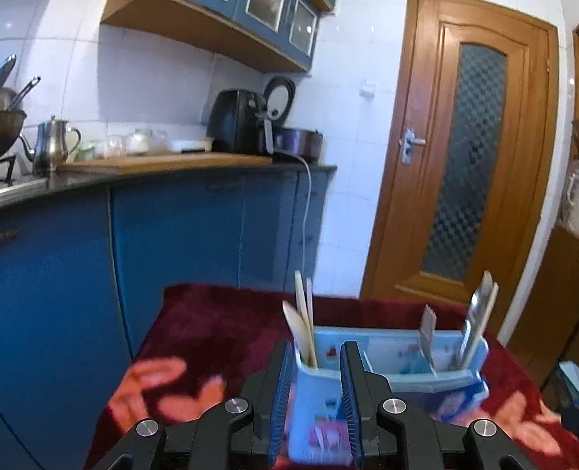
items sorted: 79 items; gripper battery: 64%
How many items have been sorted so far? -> 79 items
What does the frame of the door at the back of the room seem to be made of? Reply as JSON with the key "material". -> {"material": "wood"}
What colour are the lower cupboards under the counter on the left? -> Blue
the wooden door near 464,159 vs the spot at 434,310, which is further away
Format: JSON -> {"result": "wooden door near 464,159"}
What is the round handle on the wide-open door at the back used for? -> The door at the back looks closed, and it has a lever handle rather than a round one.
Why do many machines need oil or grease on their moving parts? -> Oil or grease reduces friction between moving parts, so they wear less and stay cooler.
